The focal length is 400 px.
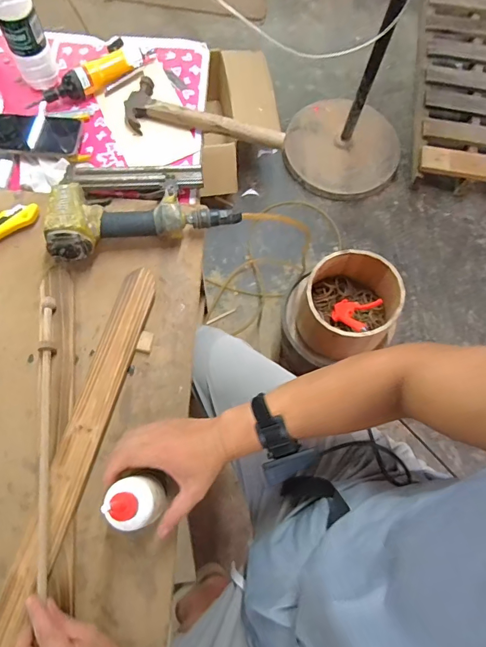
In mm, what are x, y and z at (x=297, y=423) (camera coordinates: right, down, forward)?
(62, 116, 453)

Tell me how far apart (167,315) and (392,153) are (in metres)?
1.135

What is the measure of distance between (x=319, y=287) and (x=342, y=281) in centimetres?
6.0

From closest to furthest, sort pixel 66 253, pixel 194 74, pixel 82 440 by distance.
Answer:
pixel 82 440 → pixel 66 253 → pixel 194 74

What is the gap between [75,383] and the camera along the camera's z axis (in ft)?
1.780

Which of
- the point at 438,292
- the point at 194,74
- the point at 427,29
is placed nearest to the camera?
the point at 194,74

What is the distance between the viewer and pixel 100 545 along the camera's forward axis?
1.568 ft

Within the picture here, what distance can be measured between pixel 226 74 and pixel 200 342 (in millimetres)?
1006

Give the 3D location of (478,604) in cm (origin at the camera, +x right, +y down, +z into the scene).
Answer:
(13.2, 15.8, 21.6)

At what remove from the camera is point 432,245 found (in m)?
1.322

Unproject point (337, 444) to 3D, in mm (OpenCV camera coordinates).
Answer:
(129, 168, 543)

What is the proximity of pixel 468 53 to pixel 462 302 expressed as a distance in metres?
0.861

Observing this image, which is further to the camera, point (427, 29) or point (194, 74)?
point (427, 29)

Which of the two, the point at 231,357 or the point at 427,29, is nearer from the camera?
the point at 231,357

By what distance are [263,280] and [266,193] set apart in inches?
12.31

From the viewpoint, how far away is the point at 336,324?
3.144 ft

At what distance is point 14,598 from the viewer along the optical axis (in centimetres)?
43.0

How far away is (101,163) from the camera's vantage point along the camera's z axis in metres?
0.676

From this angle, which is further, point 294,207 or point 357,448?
point 294,207

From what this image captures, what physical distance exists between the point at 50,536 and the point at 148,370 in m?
0.239

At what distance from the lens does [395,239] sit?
1.319 metres

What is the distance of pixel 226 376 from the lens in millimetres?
596

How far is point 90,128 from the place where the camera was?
0.691 meters
